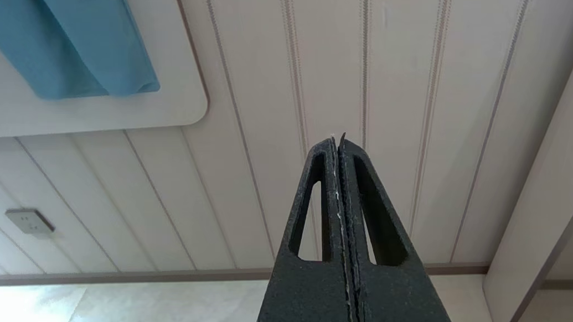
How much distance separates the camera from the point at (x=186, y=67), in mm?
621 millimeters
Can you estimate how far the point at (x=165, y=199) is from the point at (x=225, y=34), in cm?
45.0 centimeters
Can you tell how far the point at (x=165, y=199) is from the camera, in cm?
87.6 centimeters
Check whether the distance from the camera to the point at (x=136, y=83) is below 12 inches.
no
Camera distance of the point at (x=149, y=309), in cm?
104.4 centimeters
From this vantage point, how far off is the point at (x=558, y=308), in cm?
82.6 centimeters
